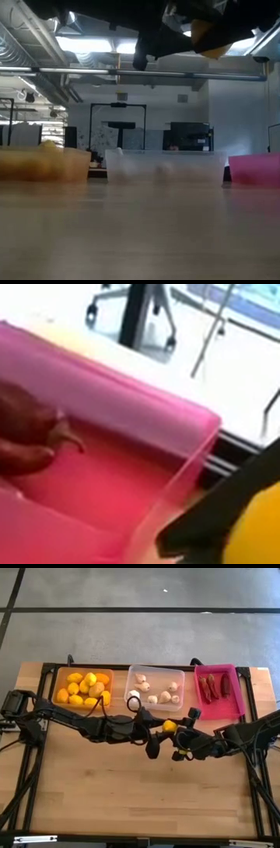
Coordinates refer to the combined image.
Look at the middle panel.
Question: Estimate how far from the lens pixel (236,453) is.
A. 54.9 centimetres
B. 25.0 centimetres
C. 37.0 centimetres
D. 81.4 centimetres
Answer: A

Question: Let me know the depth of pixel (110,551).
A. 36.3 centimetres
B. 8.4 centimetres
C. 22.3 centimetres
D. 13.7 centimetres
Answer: A

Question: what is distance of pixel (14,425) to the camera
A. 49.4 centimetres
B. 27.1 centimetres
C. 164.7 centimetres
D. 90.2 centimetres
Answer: A

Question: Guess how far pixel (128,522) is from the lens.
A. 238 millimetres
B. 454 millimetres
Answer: B

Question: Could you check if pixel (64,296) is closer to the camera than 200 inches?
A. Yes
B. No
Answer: A

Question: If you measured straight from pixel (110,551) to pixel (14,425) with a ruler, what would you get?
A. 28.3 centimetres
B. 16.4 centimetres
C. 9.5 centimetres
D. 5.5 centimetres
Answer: B

